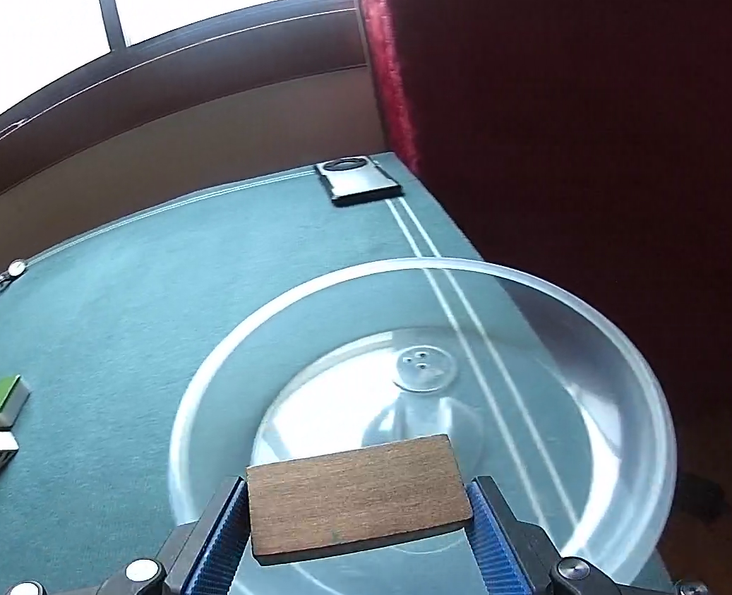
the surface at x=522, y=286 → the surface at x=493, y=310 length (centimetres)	3
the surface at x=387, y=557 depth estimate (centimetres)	15
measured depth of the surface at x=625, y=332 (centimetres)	70
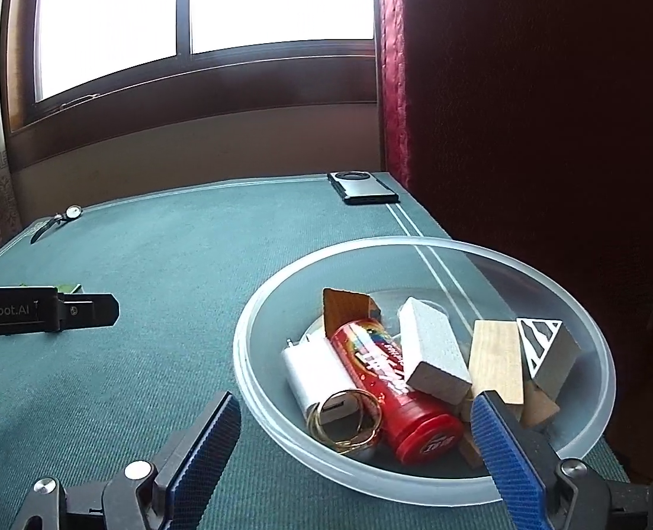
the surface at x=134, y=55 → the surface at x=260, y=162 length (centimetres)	49
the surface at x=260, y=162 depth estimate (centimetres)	79
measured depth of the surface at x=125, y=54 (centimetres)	75
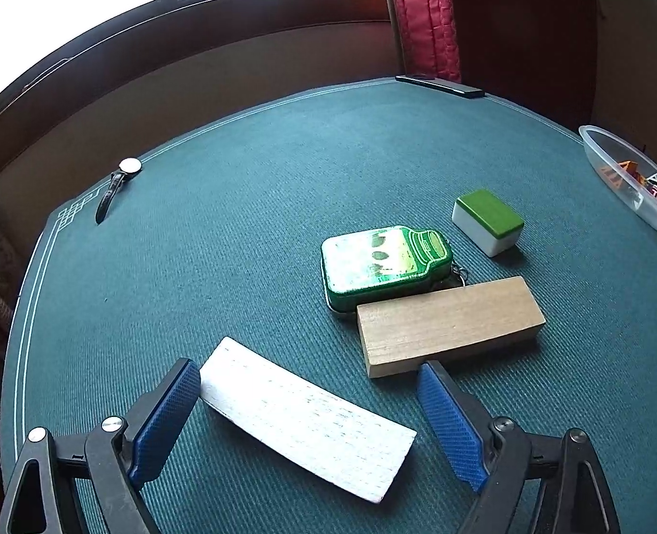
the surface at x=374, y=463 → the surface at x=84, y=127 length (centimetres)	67
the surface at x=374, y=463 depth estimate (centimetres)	8
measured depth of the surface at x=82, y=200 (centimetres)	32
